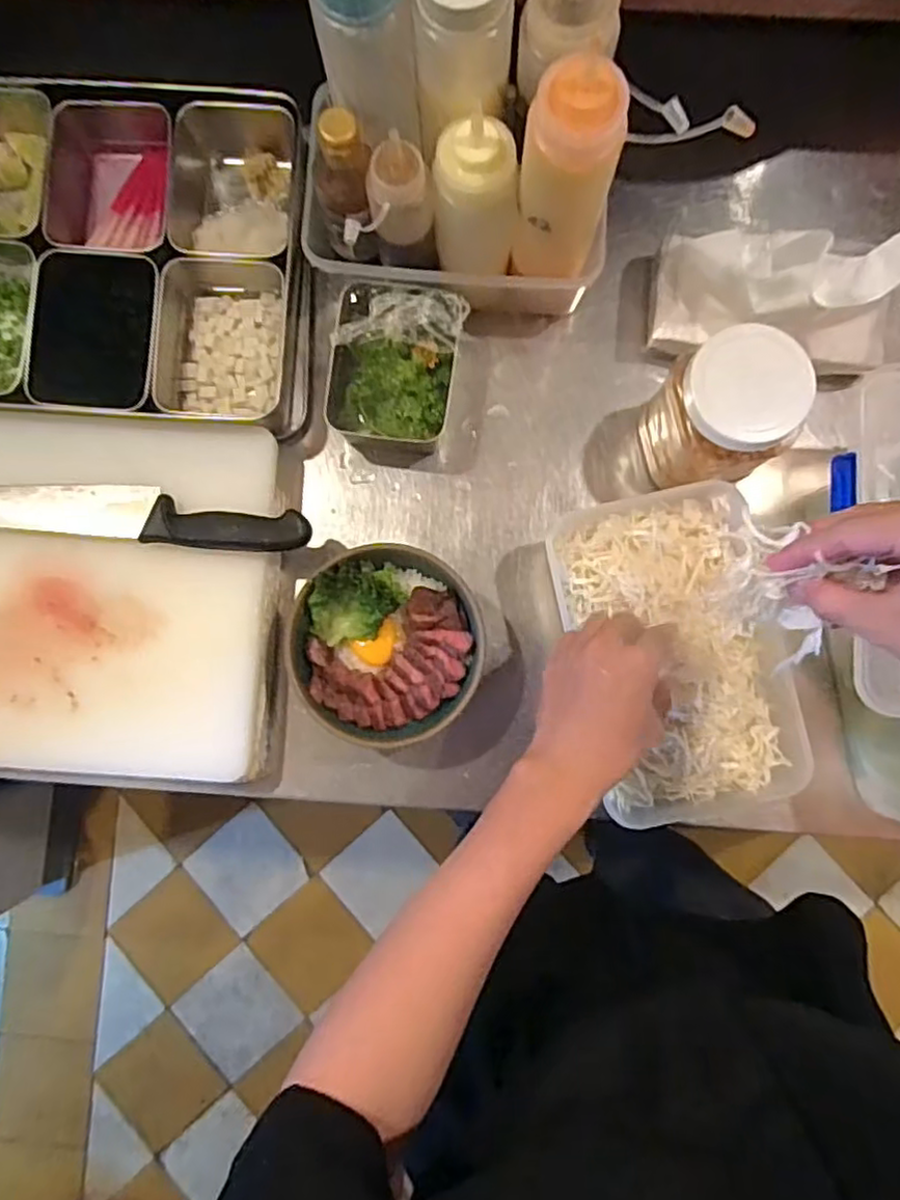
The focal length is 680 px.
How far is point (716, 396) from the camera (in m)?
0.497
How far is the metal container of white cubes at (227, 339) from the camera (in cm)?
59.8
